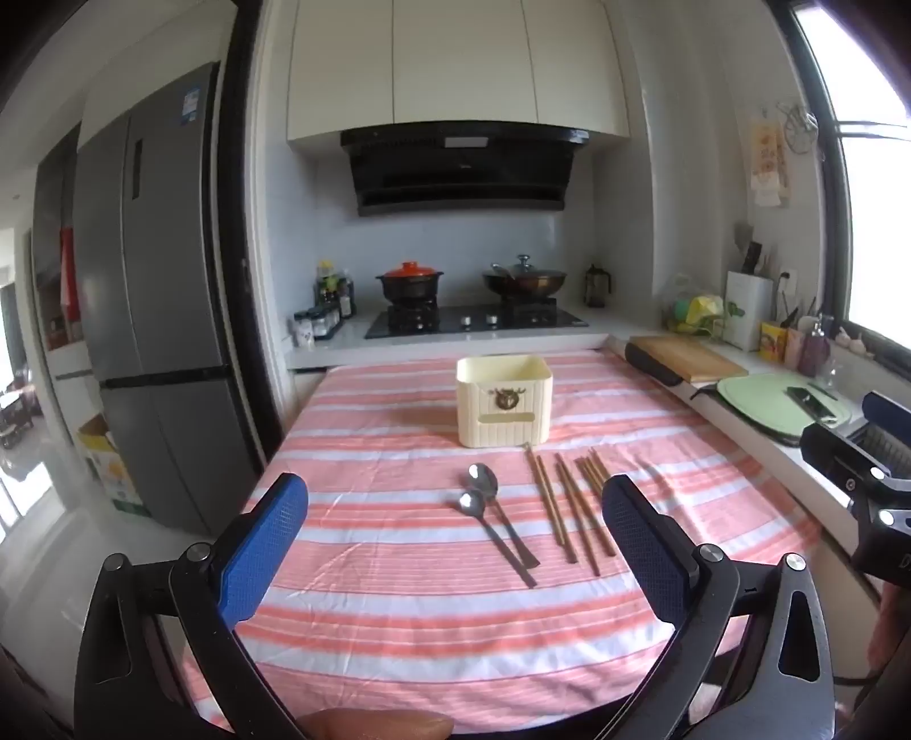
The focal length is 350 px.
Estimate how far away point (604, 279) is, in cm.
139.8
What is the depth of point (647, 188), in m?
0.983
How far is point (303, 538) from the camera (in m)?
0.403
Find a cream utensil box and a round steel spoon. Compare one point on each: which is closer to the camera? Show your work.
Cream utensil box: pixel (504, 394), depth ≈ 56.2 cm
Round steel spoon: pixel (479, 471), depth ≈ 50.8 cm
Depths: 50.8 < 56.2
Answer: round steel spoon
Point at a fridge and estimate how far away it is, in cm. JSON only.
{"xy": [181, 427], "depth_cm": 99.6}
